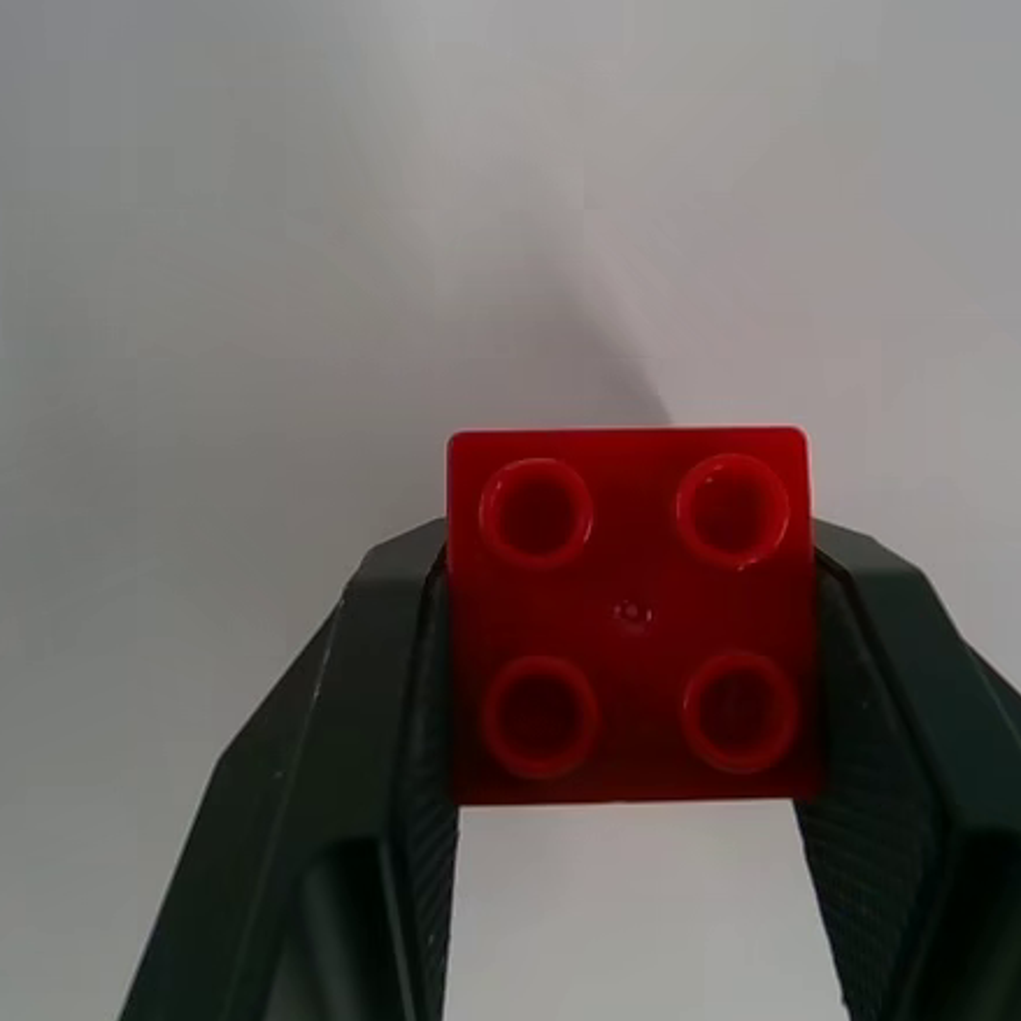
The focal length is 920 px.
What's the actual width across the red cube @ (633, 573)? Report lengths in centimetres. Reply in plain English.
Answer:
Just about 3.1 cm.
